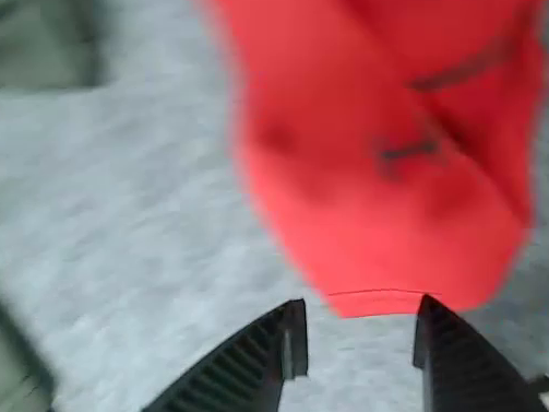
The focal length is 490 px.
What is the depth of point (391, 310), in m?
0.212
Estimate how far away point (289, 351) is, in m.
0.119
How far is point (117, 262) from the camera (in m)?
0.215
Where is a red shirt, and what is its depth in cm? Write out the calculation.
Position in the image: (394, 83)
Endpoints: (240, 141), (530, 141)
Size in pixels = 530 - 240 = 290 px
Physical size ≈ 11.2 cm
Distance from the camera = focal length · physical size / size in pixels = 490 · 11.2 / 290 = 18.9 cm
